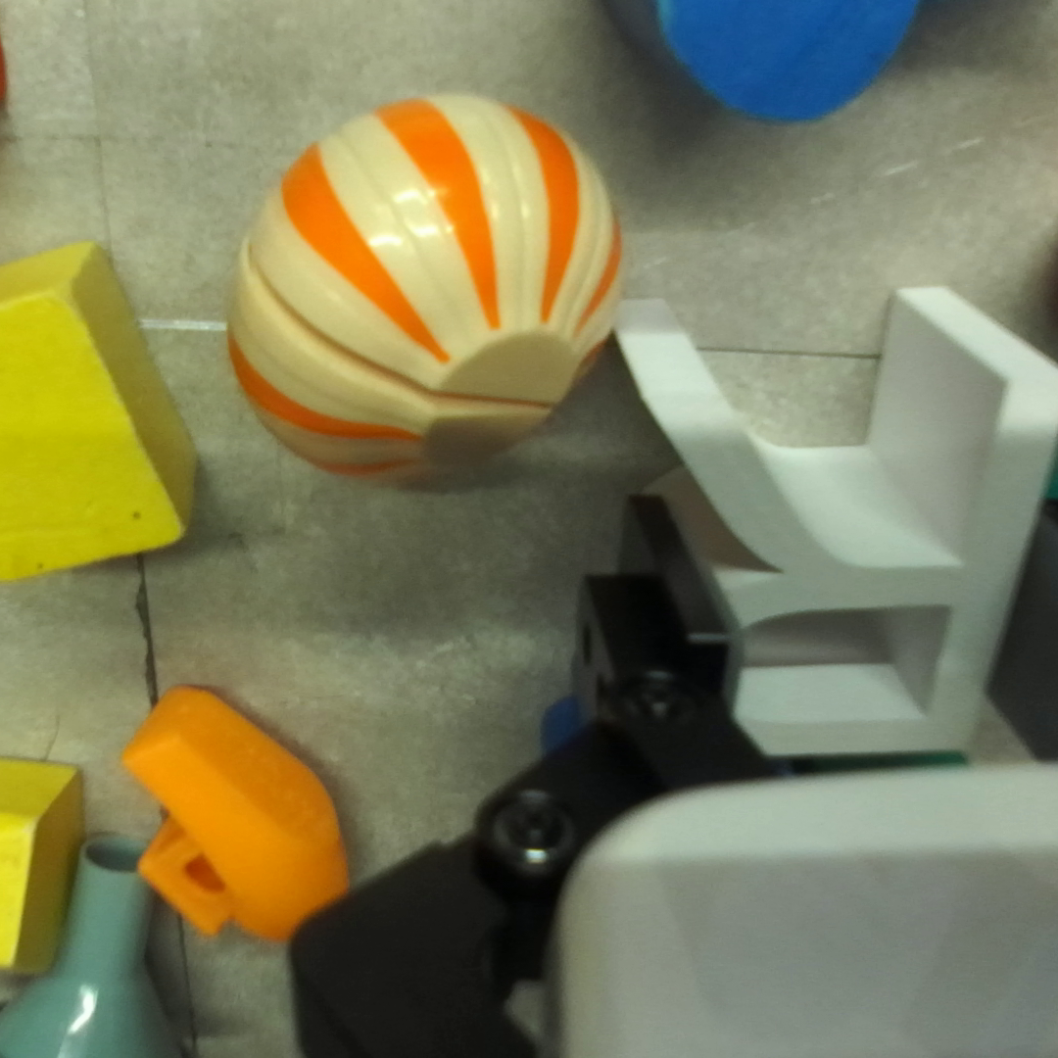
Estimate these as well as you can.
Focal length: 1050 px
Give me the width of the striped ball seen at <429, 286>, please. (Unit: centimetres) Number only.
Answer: 4.5
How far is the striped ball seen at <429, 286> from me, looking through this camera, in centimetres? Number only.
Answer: 12.4
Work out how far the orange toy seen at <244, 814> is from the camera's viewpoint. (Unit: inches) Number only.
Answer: 7.8
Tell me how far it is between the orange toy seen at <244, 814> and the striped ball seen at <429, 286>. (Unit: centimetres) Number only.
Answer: 11.6
